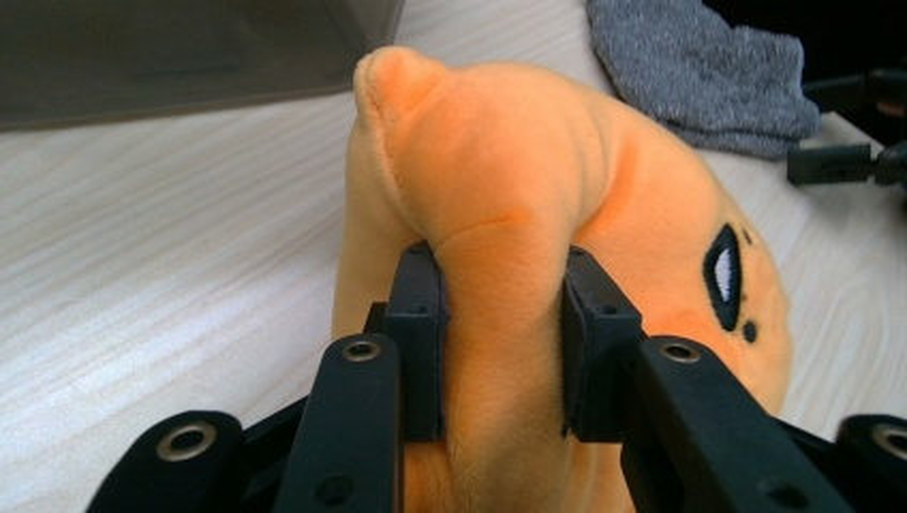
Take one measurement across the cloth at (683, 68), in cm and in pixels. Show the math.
Physical size ≈ 15.7 cm
Edge pixels: (592, 33), (818, 120)
Size in the image = √((818 - 592)² + (120 - 33)²) = 242 px
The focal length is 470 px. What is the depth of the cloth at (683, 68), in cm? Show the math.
Depth = focal length · physical size / size in the image = 470 · 15.7 / 242 = 30.5 cm
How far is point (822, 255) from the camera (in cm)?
27.4
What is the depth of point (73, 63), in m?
0.17
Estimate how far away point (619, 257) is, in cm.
11.7
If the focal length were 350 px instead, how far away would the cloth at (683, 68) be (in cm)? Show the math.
Depth = focal length · physical size / size in the image = 350 · 15.7 / 242 = 22.7 cm
